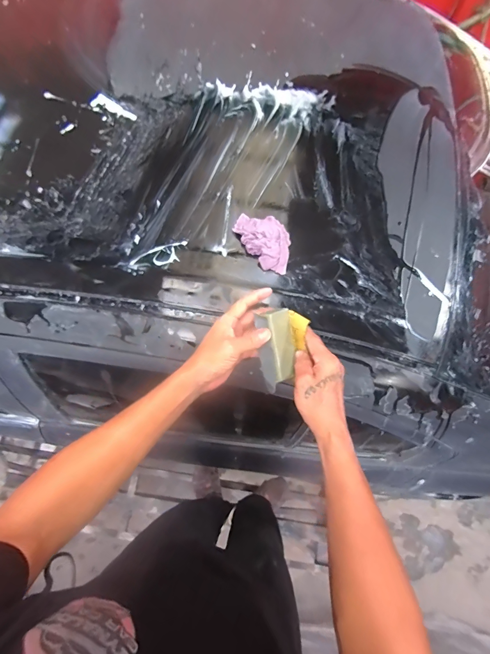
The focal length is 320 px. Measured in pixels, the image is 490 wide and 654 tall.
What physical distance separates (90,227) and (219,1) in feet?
2.254

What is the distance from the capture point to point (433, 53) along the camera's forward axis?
805 mm

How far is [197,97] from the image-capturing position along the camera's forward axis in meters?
0.703

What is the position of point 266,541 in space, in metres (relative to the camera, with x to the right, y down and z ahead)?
(0.048, 0.468, 0.703)

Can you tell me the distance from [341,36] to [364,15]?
0.097m

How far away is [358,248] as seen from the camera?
0.630m

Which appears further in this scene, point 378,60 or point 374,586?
point 378,60

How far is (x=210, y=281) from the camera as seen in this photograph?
602 mm

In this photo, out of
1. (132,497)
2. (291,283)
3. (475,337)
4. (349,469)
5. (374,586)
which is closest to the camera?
(374,586)

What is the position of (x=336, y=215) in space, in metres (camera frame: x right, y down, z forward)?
(0.183, -0.222, 0.644)

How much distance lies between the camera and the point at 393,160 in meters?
0.696

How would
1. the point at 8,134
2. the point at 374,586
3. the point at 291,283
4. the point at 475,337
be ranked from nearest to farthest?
the point at 374,586 → the point at 291,283 → the point at 475,337 → the point at 8,134

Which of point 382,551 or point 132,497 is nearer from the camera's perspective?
point 382,551

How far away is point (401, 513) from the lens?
159.9 centimetres

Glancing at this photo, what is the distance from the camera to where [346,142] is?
0.693m

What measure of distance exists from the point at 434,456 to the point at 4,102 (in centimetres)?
217.1

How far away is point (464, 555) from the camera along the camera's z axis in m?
1.602

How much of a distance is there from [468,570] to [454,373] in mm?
1619

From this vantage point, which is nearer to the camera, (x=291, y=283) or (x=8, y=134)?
(x=291, y=283)

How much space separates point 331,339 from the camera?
1.953 feet

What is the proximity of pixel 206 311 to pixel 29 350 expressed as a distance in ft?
1.181

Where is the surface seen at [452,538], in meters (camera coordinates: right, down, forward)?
(1.022, 1.040, 1.584)
